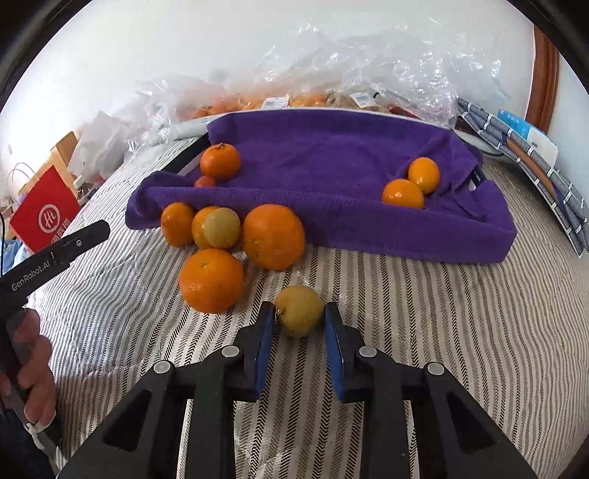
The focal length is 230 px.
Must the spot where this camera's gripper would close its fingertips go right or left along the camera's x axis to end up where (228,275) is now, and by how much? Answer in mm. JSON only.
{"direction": "left", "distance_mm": 40}

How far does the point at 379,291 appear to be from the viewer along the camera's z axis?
13.3 cm

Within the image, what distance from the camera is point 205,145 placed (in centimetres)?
25.7

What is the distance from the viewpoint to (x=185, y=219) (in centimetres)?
15.8

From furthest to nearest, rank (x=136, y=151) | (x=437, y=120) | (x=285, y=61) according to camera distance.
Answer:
(x=285, y=61)
(x=136, y=151)
(x=437, y=120)

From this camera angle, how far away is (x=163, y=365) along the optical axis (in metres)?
0.065

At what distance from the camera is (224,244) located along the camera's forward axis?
0.132 metres

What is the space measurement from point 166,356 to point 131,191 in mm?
268

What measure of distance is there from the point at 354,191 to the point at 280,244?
9.7 cm

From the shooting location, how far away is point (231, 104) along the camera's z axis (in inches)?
15.03

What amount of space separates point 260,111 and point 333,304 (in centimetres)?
29.9

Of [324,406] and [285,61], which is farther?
[285,61]

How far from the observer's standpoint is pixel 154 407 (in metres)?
0.045

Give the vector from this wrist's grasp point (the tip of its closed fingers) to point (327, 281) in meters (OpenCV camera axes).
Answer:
(0.018, -0.017, 0.014)

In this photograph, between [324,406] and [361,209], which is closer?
[324,406]

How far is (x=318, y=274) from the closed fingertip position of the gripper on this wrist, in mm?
30

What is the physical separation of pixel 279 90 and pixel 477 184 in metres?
0.373

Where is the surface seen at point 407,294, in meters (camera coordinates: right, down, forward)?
(0.069, 0.028, 0.130)

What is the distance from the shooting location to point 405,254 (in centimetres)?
14.3

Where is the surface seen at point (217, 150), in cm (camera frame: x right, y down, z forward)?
(-8.1, -9.9, 20.0)

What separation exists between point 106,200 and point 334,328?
372 millimetres

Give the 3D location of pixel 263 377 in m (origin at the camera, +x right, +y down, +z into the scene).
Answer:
(-0.013, 0.046, 0.073)

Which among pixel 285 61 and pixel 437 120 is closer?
pixel 437 120

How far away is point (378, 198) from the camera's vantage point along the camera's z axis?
0.181 m

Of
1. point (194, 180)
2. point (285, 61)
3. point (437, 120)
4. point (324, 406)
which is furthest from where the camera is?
point (285, 61)

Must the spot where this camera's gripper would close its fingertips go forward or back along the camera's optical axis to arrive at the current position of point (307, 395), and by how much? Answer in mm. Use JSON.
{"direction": "back", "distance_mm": 31}

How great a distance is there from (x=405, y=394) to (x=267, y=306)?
0.076m
